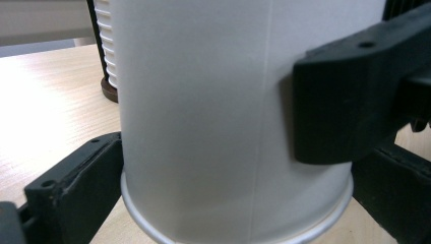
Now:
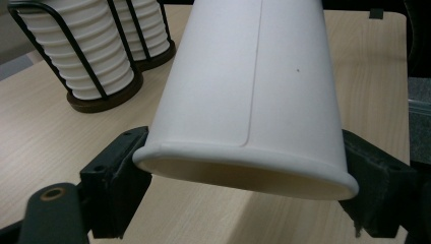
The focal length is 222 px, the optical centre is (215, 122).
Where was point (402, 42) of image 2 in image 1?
out of view
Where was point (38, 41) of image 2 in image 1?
[98, 22]
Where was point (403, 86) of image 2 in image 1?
out of view
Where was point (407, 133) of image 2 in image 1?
out of view
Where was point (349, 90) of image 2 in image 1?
hidden
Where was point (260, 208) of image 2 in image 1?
out of view
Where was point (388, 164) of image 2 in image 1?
on the gripper
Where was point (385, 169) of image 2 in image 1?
on the gripper
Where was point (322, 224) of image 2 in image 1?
out of view
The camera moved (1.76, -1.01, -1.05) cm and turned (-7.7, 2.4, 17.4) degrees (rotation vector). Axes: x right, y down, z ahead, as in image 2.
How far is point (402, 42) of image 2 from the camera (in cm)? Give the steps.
In image 1: out of view, so can't triangulate
Depth by eye: about 31.8 cm
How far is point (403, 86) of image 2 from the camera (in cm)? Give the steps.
In image 1: out of view, so can't triangulate
Depth by eye: about 24.8 cm
